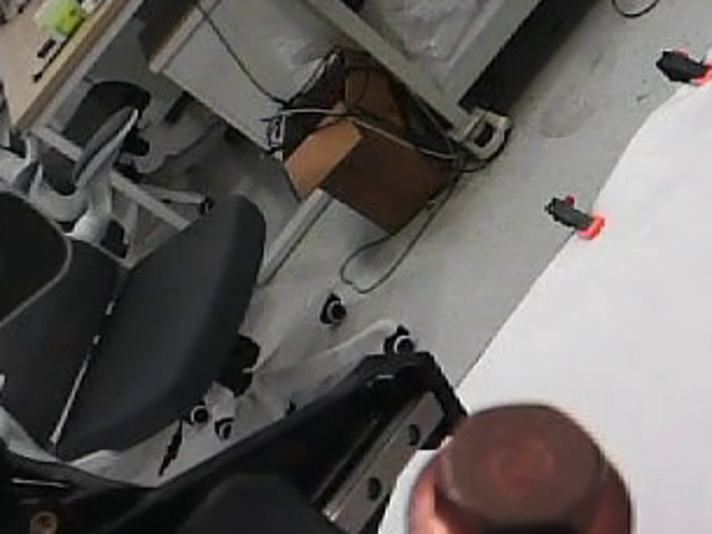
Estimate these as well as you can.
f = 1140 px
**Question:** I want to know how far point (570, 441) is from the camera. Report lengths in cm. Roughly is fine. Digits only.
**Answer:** 10

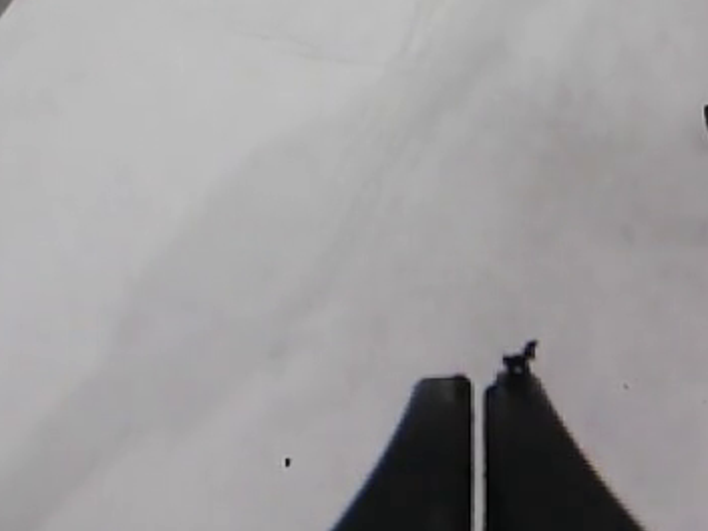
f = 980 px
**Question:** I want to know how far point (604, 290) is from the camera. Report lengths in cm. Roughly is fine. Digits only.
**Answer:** 40

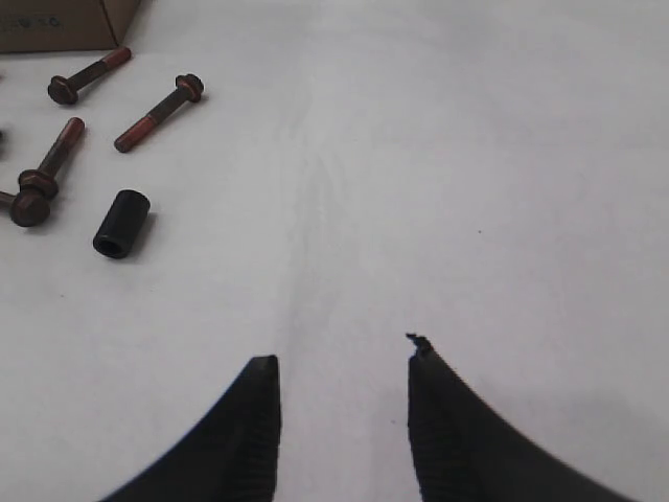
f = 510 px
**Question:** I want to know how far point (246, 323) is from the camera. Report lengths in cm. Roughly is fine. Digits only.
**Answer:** 25

